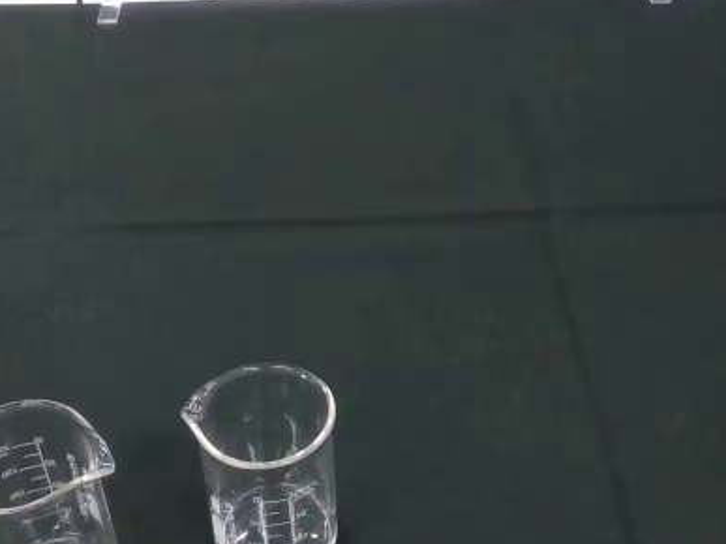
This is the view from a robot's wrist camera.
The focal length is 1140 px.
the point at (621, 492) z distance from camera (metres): 0.621
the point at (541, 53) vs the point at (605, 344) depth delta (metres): 0.266
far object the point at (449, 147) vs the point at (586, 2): point at (586, 2)
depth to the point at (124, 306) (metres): 0.737
